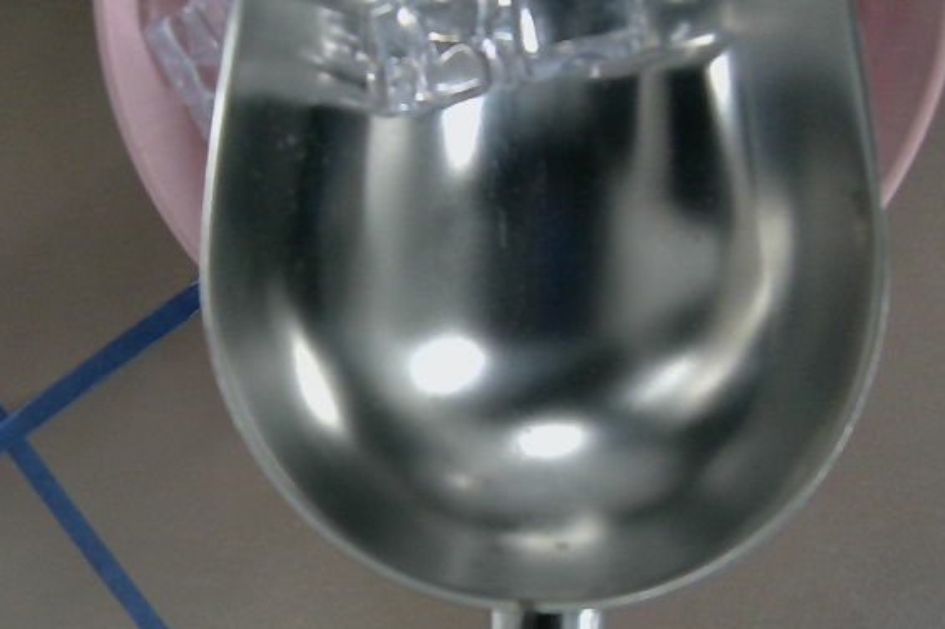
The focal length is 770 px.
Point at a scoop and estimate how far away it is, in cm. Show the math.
Location: (544, 298)
Edges: (218, 374), (868, 374)
Apparent span = 868 - 218 = 650 px
Real span: about 9.8 cm
Distance from the camera = focal length * real span / apparent span = 770 * 9.8 / 650 = 11.6 cm
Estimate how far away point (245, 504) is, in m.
0.302
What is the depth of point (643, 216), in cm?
12.7
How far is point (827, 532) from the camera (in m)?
0.291
